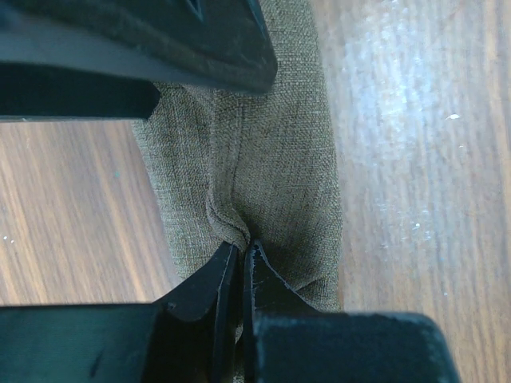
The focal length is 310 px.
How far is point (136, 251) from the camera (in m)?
0.17
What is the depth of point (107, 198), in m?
0.17
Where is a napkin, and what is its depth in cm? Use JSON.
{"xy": [271, 159], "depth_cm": 12.6}
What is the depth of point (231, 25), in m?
0.07
